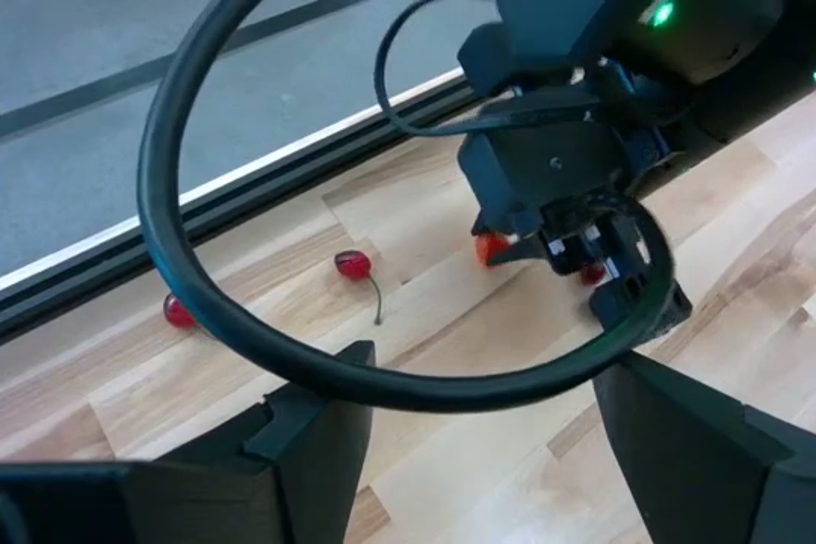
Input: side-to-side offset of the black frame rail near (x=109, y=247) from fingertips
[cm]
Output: Left 21.2 cm.
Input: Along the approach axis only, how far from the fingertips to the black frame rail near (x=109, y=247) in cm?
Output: 18.5 cm.
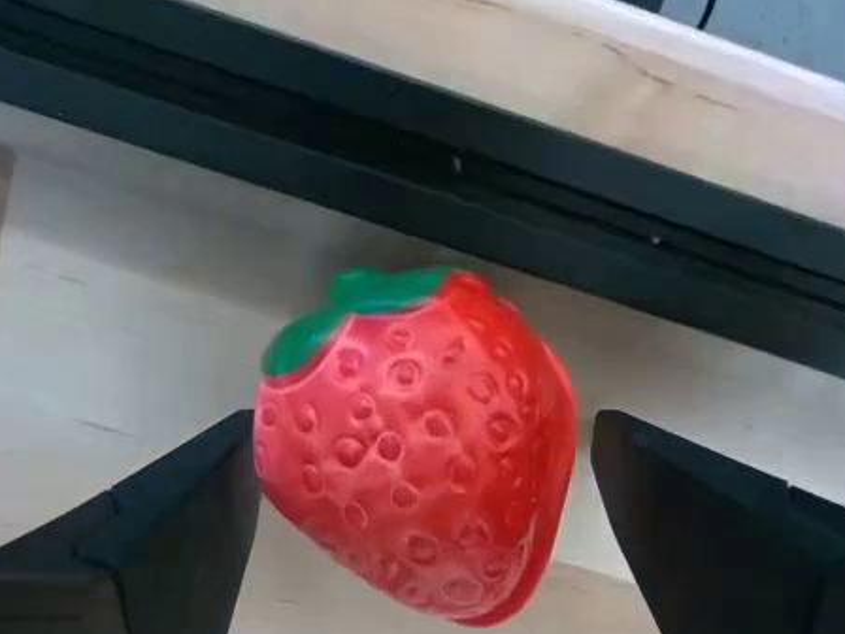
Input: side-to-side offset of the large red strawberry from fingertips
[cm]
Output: Left 0.7 cm.
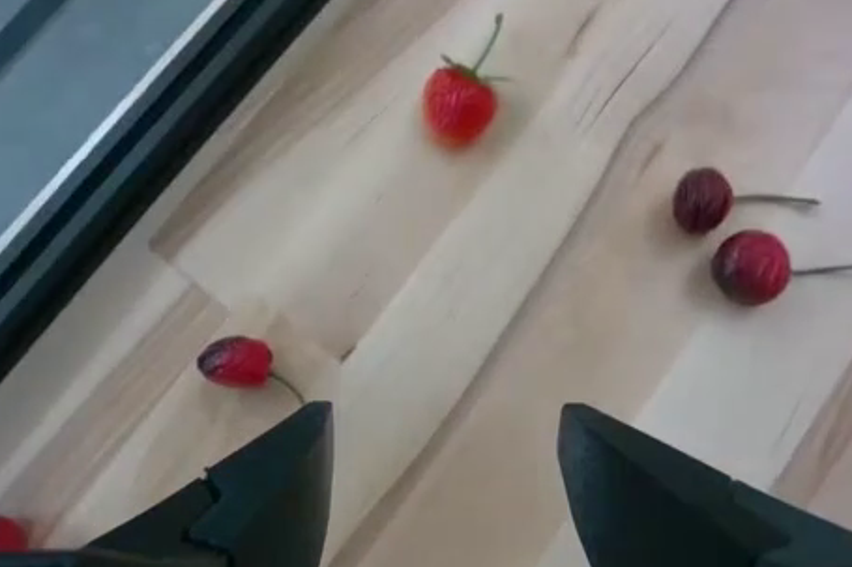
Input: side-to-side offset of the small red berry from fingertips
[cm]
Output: Left 6.0 cm.
